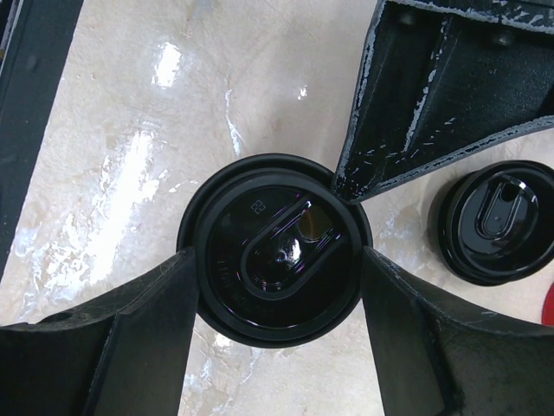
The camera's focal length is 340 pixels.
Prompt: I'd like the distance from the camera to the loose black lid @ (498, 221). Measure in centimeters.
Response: 25.6 cm

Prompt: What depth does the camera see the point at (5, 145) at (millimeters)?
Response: 218 mm

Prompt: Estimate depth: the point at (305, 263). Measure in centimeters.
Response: 14.1 cm

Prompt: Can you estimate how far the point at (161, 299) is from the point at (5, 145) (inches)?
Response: 7.9 in

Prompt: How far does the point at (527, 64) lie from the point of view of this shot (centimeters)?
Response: 9.9 cm

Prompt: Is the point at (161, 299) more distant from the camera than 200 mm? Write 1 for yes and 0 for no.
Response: 0

